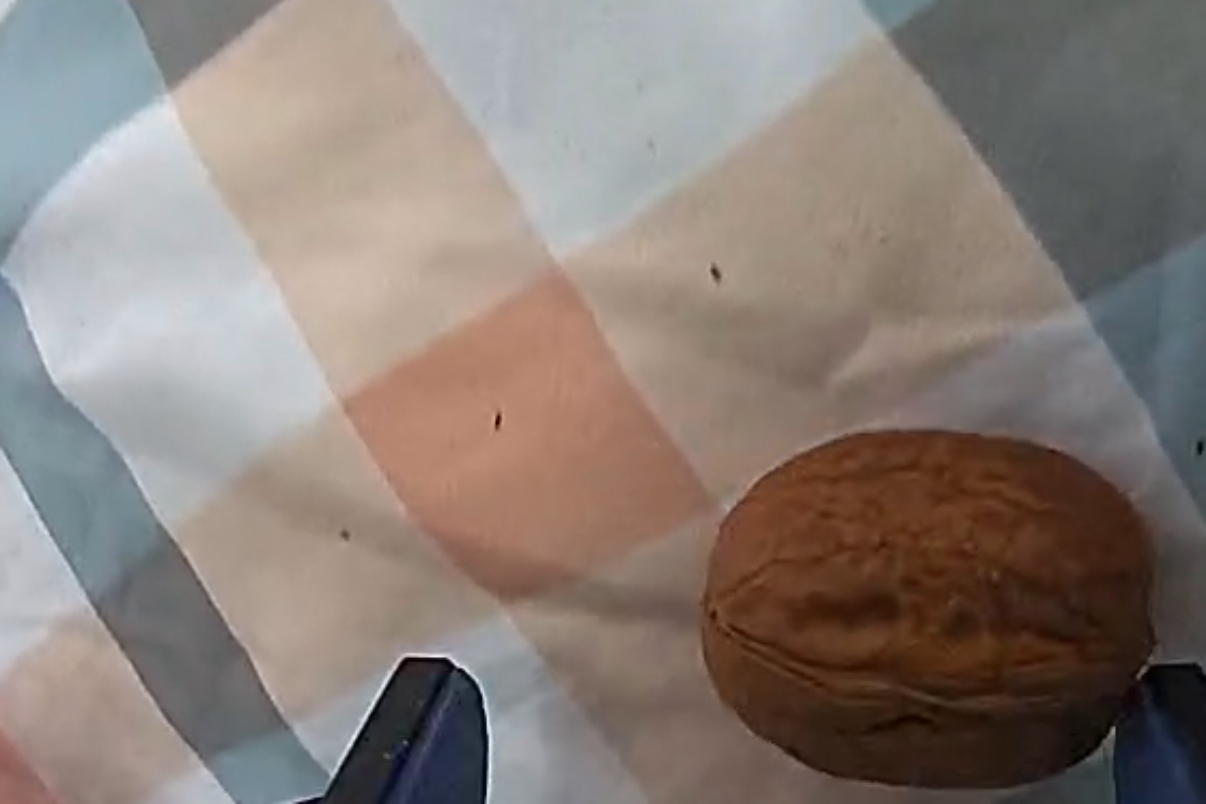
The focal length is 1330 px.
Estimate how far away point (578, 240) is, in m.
0.16
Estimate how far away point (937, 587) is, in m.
0.12
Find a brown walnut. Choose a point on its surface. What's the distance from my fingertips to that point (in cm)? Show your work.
Where the fingertips would meet: pixel (804, 715), depth ≈ 12.9 cm
Brown walnut: pixel (931, 608), depth ≈ 12.0 cm
Ahead = object depth - fingertip depth = 12.0 - 12.9 = -0.9 cm
Right of the fingertips ≈ 1.2 cm
Down from the fingertips ≈ -1.3 cm
Total distance = √(ahead² + right² + down²) = √((-0.9)² + 1.2² + (-1.3)²) = 2.0 cm
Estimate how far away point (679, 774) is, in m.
0.17
